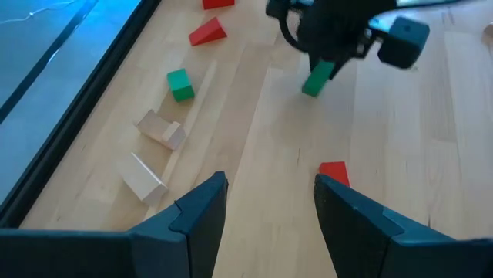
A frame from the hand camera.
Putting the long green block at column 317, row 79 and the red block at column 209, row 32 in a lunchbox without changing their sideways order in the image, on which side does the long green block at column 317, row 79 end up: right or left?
Right.
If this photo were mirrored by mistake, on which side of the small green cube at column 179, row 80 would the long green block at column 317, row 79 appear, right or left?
Left.
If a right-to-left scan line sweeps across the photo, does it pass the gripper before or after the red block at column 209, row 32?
Before.
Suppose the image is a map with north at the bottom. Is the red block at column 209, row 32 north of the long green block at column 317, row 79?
No.
